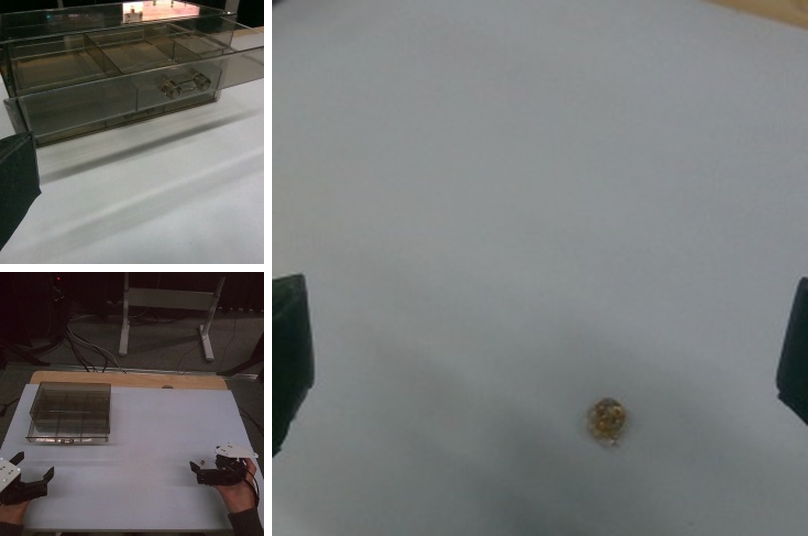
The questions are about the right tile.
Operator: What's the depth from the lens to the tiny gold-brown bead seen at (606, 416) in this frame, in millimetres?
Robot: About 165 millimetres.
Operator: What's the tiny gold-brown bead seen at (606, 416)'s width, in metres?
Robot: Probably around 0.013 metres.
